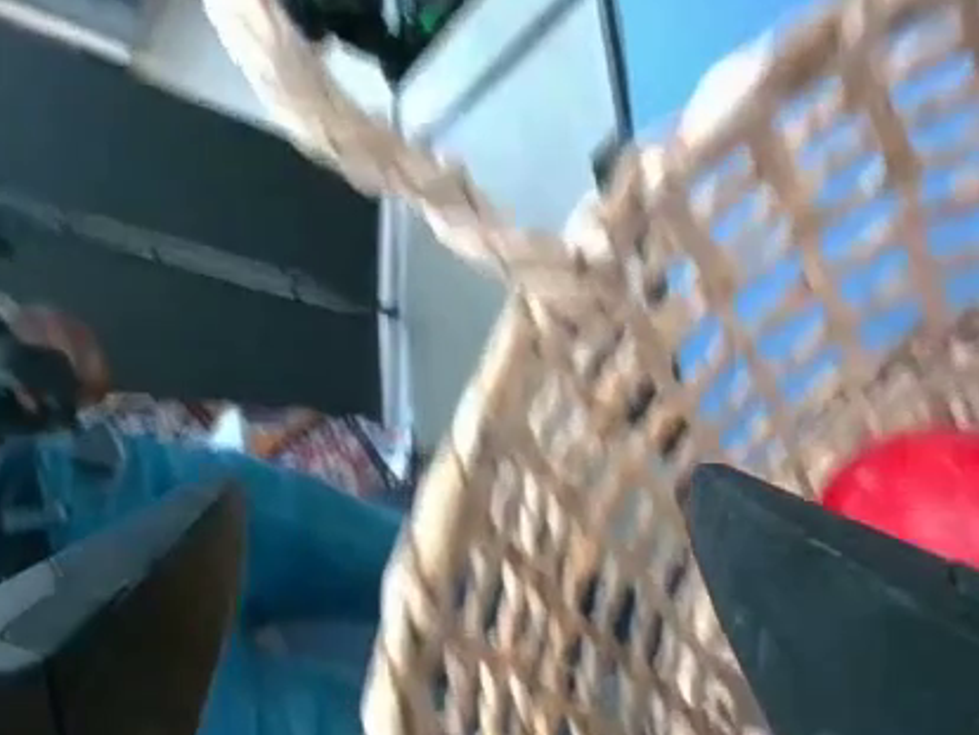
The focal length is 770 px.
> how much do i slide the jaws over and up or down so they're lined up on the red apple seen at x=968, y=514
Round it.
right by 6 inches, down by 2 inches
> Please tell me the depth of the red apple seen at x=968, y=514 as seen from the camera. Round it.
8 inches
